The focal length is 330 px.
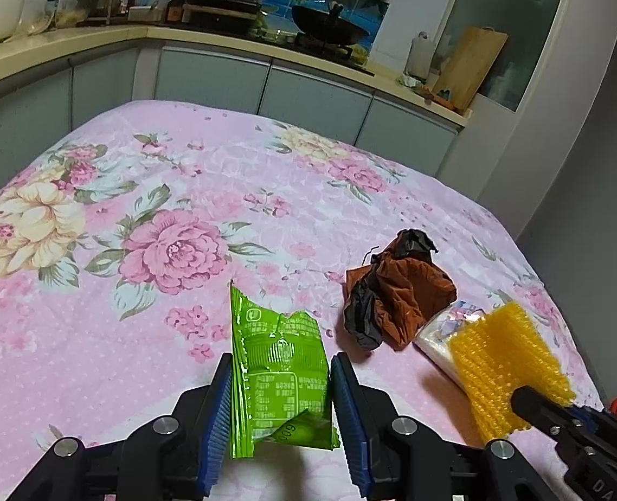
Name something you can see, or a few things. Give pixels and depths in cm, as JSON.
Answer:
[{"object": "pink floral cloth", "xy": [75, 345], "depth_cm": 13.8}, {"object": "green wrapper", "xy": [278, 374], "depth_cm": 10.0}]

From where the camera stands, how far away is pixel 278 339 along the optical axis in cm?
10.7

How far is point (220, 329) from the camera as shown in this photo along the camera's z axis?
181mm

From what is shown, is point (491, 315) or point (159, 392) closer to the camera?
point (159, 392)

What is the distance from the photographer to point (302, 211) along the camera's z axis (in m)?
0.306

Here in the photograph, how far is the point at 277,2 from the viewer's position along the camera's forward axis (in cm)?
123.4

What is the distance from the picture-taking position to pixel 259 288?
0.711 ft

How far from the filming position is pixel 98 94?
67.8 cm

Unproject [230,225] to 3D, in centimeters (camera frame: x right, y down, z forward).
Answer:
(-6.0, -2.0, 25.6)

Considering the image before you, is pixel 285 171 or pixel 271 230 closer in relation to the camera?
pixel 271 230

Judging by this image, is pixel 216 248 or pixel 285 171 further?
pixel 285 171

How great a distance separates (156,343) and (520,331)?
207mm

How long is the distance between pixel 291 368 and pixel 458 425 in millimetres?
149

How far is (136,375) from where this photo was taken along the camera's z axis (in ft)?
0.463

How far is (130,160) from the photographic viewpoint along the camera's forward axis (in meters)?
0.279

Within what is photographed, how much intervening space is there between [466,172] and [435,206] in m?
0.824

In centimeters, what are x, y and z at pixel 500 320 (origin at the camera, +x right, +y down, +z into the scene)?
(11.7, 3.9, 17.5)

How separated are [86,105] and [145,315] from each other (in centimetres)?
74.9
